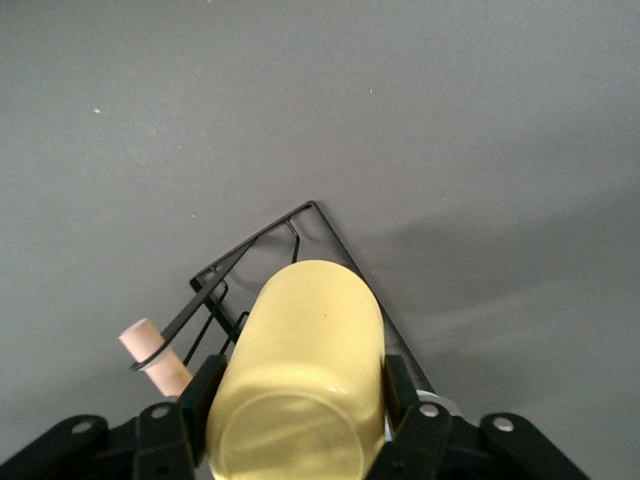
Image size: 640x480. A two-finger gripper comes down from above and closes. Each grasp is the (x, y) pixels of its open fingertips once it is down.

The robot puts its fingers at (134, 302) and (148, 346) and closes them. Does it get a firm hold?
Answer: No

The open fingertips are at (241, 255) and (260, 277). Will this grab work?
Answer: No

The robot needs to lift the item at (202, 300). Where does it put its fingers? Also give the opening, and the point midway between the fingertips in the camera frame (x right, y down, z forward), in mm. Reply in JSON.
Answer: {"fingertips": [[168, 295], [211, 329]], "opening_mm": 46, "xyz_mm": [-112, 60, 326]}

